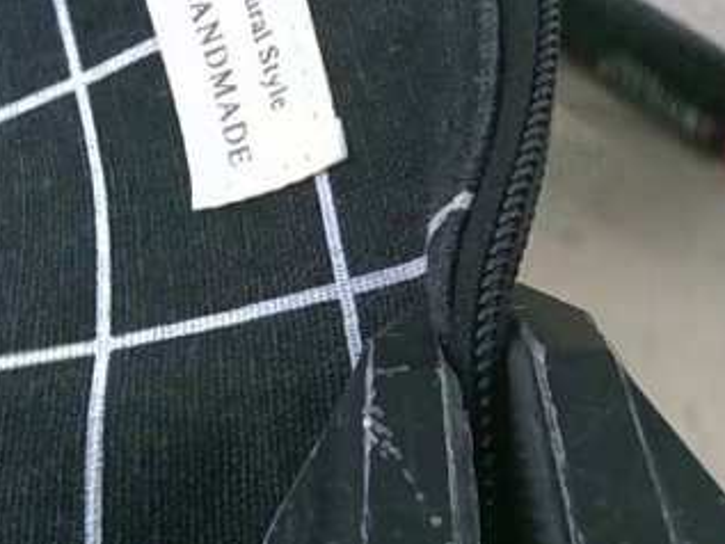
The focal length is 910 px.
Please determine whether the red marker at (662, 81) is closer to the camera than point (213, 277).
no

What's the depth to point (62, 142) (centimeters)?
The depth is 13.8 centimeters.

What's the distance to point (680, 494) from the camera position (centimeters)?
The camera is 6.3 centimeters from point (680, 494).

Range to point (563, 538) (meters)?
The depth is 0.060 meters.

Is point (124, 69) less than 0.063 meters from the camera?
no

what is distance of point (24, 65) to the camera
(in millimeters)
Estimated at 147 millimeters.

